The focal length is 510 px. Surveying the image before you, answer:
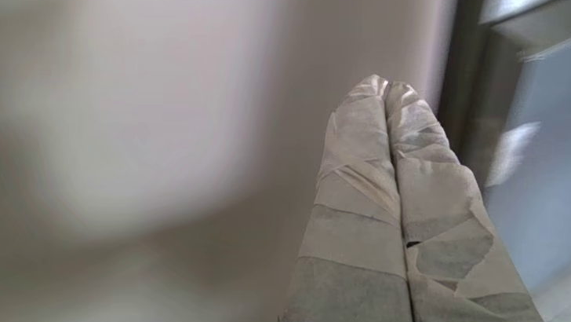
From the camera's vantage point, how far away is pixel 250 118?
1.406ft

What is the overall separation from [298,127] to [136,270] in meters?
0.193

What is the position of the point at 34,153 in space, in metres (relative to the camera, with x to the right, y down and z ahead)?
(-0.161, -0.006, 0.351)

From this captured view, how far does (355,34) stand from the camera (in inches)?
16.69

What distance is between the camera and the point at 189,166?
428 mm

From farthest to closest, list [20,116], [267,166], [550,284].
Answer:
1. [550,284]
2. [267,166]
3. [20,116]

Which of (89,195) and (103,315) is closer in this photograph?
(89,195)

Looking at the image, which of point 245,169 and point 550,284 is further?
point 550,284

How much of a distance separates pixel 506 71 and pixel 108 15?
358mm

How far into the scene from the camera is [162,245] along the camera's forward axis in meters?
0.477

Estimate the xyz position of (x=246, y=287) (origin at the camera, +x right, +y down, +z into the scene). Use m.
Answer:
(-0.042, 0.142, 0.601)

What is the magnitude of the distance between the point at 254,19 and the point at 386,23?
0.427 ft

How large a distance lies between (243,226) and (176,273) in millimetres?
77

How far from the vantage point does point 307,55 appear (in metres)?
0.413

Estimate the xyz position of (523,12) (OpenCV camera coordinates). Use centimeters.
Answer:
(23.7, -14.8, 48.2)

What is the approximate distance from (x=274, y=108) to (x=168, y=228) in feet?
0.465

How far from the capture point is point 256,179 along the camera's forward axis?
1.586 ft

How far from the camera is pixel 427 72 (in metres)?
0.512

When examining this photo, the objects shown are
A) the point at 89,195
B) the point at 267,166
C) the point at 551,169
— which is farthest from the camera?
the point at 551,169

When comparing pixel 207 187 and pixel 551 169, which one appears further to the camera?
pixel 551 169

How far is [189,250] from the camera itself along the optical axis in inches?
19.76

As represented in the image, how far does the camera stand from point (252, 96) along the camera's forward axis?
1.356ft

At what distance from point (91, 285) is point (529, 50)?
43.9cm
